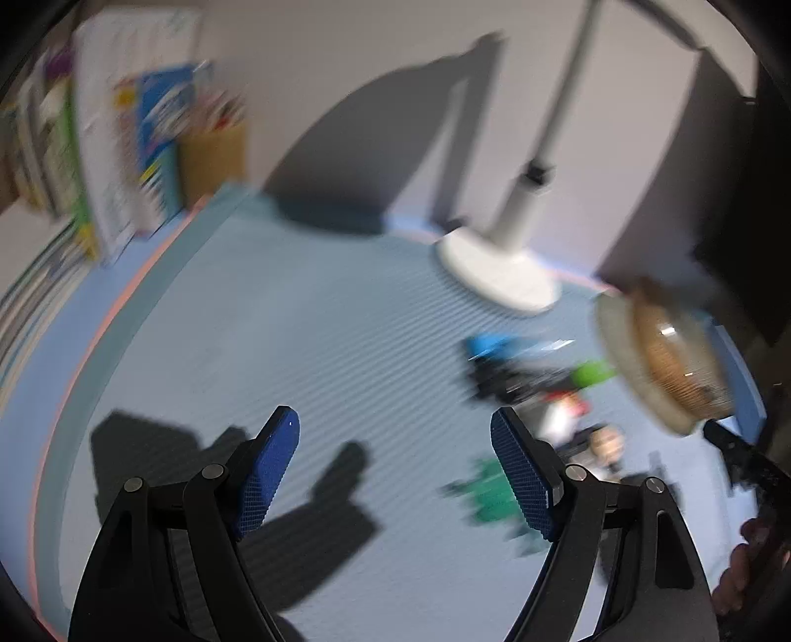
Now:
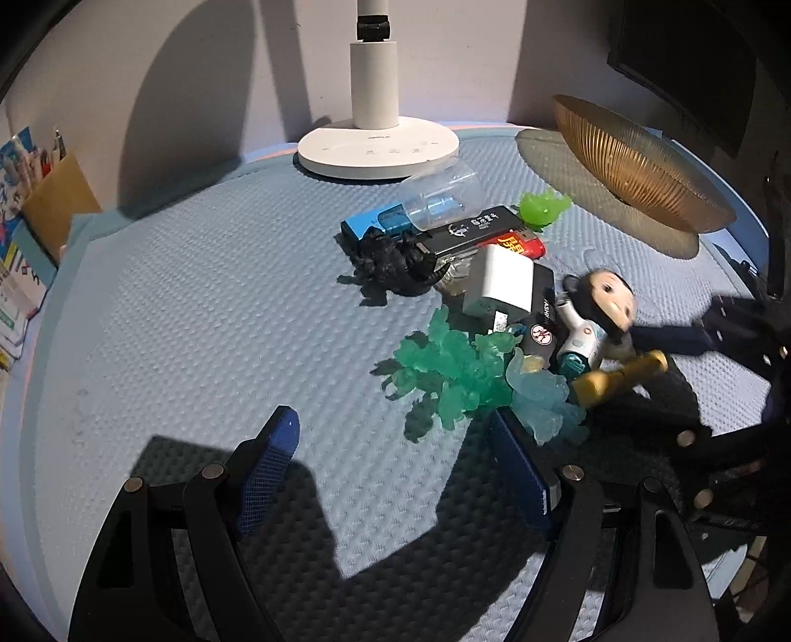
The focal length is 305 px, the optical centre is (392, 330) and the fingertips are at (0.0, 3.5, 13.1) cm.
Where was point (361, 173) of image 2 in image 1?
[482, 290]
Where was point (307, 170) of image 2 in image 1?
[444, 268]
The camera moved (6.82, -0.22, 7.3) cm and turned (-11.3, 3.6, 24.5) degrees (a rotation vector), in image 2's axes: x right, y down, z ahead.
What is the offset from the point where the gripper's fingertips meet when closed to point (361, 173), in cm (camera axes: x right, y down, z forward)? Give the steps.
Match in image 1: (482, 290)
Lens distortion: too large to triangulate
Depth ≈ 21.3 cm
Right of the camera ≈ -2.5 cm
Down from the camera ≈ -12.2 cm
Offset = (right, down, depth) - fingertips = (-2.5, -12.2, 21.3) - (0.0, 3.5, 13.1) = (-2.5, -15.7, 8.2) cm
Between the fingers? no
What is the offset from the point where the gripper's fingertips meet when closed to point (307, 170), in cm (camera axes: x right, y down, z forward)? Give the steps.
Match in image 1: (444, 268)
Lens distortion: too large to triangulate
Depth ≈ 23.6 cm
Right of the camera ≈ -7.5 cm
Down from the camera ≈ -14.2 cm
Offset = (right, down, depth) - fingertips = (-7.5, -14.2, 23.6) - (0.0, 3.5, 13.1) = (-7.5, -17.7, 10.5) cm
Between the fingers? no
